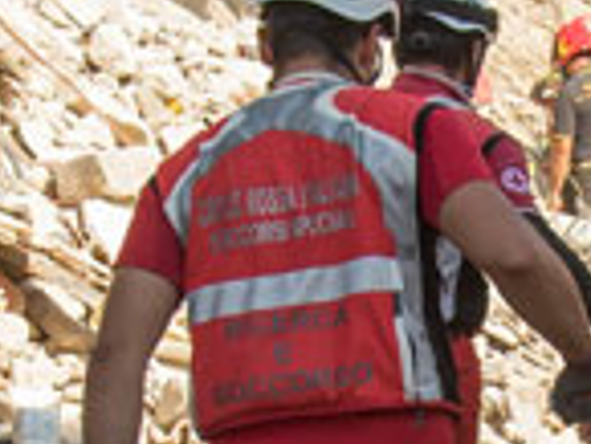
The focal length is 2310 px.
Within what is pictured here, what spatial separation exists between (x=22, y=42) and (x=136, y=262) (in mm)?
10163

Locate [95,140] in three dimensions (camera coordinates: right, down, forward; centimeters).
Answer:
(-119, -49, 1375)

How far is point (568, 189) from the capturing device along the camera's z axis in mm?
19731

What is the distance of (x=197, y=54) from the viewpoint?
18.1 metres

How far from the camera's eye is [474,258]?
3987 millimetres

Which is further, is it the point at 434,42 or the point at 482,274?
the point at 434,42

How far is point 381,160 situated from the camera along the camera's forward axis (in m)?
4.01

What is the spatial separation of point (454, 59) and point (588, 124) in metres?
13.7

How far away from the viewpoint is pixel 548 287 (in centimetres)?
403

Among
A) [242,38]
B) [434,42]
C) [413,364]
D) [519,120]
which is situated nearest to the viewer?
[413,364]

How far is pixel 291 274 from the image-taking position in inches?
159

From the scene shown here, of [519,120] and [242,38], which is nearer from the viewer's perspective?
[242,38]

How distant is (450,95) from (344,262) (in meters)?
1.44

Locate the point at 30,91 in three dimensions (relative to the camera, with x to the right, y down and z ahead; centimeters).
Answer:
(-159, -78, 1384)

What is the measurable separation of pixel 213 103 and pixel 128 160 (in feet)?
13.1

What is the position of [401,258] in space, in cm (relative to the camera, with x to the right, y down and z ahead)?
(18, 6, 401)

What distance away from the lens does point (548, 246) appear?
13.5 feet

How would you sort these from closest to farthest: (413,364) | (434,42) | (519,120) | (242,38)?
(413,364) → (434,42) → (242,38) → (519,120)

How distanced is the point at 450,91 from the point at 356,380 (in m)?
1.54

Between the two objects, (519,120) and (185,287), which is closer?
(185,287)

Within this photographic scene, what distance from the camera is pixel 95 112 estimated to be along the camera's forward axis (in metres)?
14.3

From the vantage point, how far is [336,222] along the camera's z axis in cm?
401

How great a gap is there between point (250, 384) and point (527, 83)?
1288 inches
